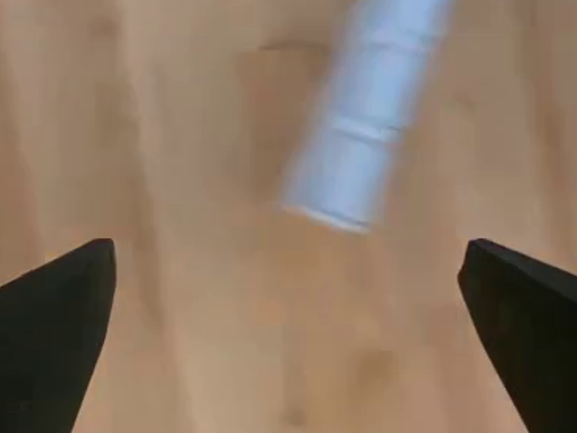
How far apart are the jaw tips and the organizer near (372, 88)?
14.8 cm
